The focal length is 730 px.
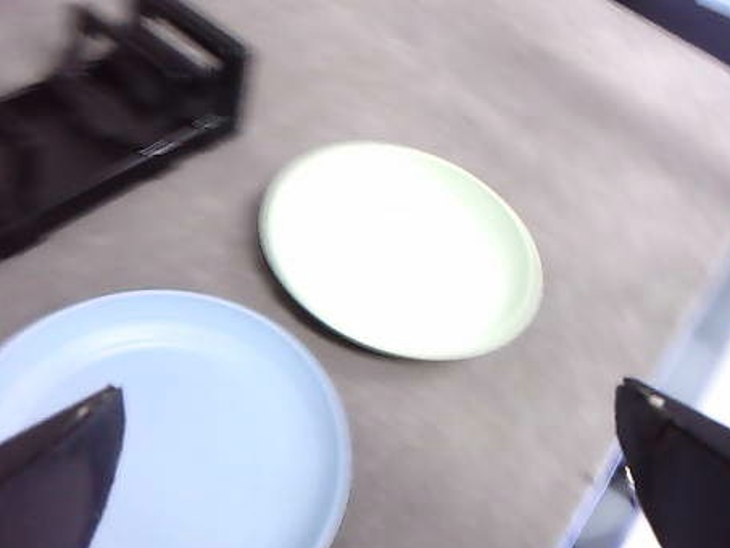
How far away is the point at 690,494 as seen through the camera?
90 millimetres

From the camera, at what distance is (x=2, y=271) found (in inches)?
17.75

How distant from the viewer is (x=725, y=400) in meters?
0.53

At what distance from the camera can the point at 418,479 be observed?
1.401ft

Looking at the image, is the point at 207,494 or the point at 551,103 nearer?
the point at 207,494

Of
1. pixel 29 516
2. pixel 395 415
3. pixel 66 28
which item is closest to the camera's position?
pixel 29 516

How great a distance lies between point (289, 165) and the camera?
1.886ft

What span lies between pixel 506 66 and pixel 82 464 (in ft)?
2.37

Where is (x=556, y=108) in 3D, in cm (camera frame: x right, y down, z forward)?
(19.0, -16.4, 72.3)

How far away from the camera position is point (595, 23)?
86.3 cm

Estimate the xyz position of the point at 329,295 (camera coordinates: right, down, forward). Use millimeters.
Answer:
(-24, 15, 497)

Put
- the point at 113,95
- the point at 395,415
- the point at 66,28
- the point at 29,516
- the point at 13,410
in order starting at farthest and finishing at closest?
the point at 66,28
the point at 113,95
the point at 395,415
the point at 13,410
the point at 29,516

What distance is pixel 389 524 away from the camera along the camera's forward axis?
40.6 centimetres

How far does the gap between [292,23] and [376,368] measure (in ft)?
1.28

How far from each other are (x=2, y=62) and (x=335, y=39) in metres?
0.29

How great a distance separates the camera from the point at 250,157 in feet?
1.87

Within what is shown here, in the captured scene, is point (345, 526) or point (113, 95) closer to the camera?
point (345, 526)

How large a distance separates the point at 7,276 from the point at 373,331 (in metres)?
0.23

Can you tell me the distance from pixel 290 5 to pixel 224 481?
0.50 m

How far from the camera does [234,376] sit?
1.421 feet

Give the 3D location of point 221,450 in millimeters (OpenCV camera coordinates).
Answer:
(-79, 97, 405)

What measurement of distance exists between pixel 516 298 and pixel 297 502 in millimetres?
231

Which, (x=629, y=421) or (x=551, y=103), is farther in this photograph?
(x=551, y=103)
